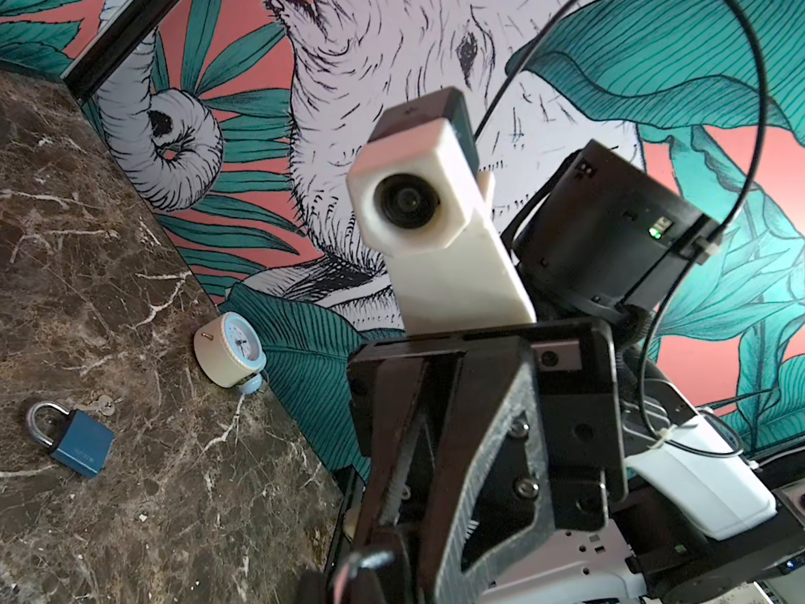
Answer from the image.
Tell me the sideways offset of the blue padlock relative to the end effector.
The horizontal offset in the image from the tool tip to the blue padlock is 209 mm to the left.
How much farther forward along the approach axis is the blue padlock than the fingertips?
Measured along the approach axis, the fingertips are short of the blue padlock by 248 mm.
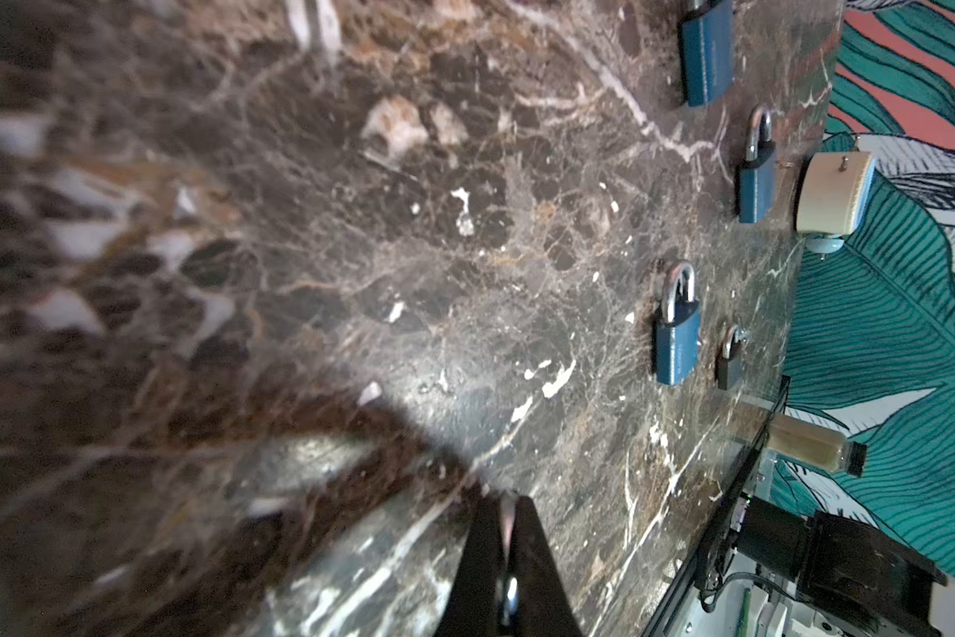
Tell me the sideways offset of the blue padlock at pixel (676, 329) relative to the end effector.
The horizontal offset in the image from the tool tip to the blue padlock at pixel (676, 329) is 94 mm to the right.
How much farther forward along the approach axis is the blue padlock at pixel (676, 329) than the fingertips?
Measured along the approach axis, the fingertips are short of the blue padlock at pixel (676, 329) by 104 mm.
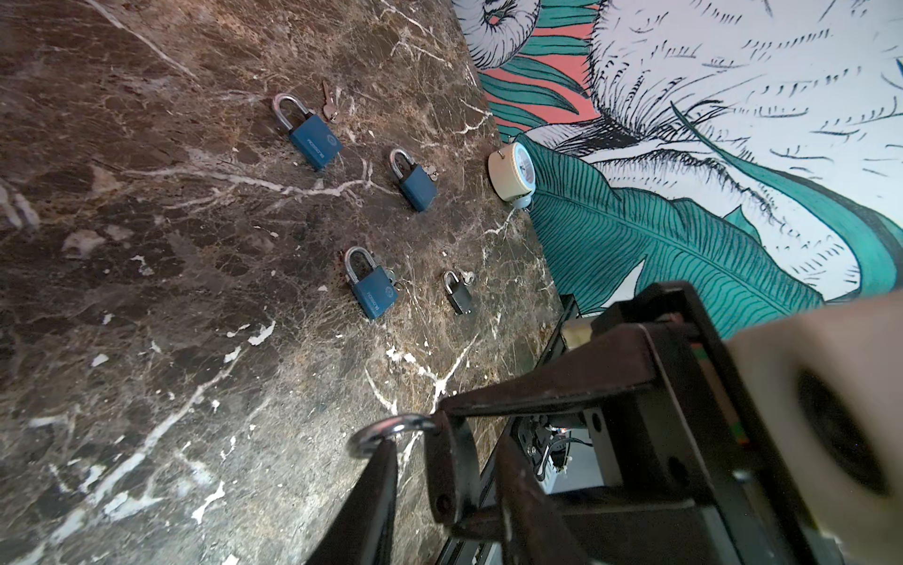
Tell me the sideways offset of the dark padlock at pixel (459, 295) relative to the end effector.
The horizontal offset in the image from the tool tip to the dark padlock at pixel (459, 295) is 25 mm to the right.
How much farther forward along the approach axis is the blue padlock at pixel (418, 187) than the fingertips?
Measured along the approach axis, the fingertips are short of the blue padlock at pixel (418, 187) by 317 mm.
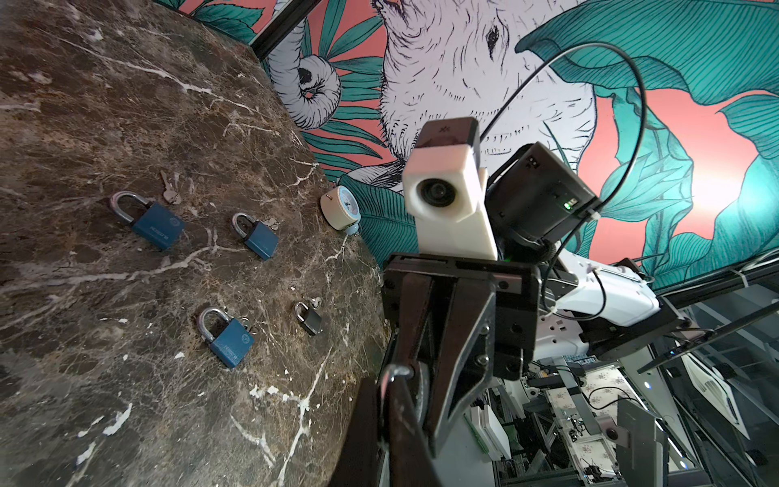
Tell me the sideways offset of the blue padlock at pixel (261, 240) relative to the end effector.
The horizontal offset in the image from the tool tip to the blue padlock at pixel (261, 240) is 169 mm to the left.
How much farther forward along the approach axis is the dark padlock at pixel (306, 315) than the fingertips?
Measured along the approach axis, the fingertips are short of the dark padlock at pixel (306, 315) by 261 mm.
